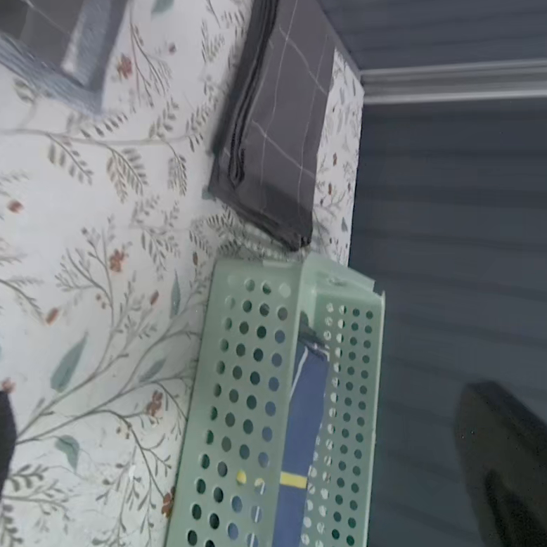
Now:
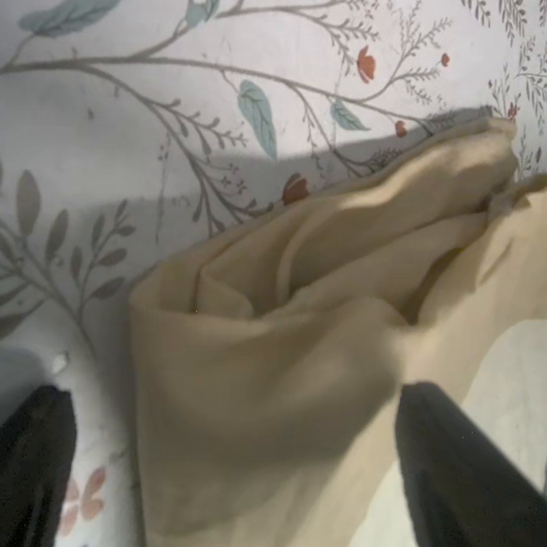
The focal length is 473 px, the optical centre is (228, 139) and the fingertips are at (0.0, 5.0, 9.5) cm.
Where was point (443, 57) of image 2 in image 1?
[12, 204]
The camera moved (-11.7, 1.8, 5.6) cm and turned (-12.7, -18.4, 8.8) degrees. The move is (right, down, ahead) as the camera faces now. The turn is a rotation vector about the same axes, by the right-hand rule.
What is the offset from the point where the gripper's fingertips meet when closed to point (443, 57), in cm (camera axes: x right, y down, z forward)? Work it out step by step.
Same point in image 1: (12, 204)
Lens distortion: small
Corrected for the turn = (12, 204) rotated by (12.7, 18.4, -8.8) degrees = (182, 115)
Disparity in x = 182 - 443 = -261 px
Pixels from centre = 182 - 228 = -46 px
Depth = (focal length * move right - pixels from centre * move ahead) / disparity = (473 * (-11.7) - (-46) * 5.6) / (-261) = (-5534.1 - (-257.6)) / (-261) = -5276.5 / (-261) = 20.2 cm
Right of the camera: about 9.2 cm
Down from the camera: about -3.3 cm
Offset = (right, down, depth) - fingertips = (9.2, -3.3, 20.2) - (0.0, 5.0, 9.5) = (9.2, -8.3, 10.7) cm
If I closed now, would that point be between the fingertips? no
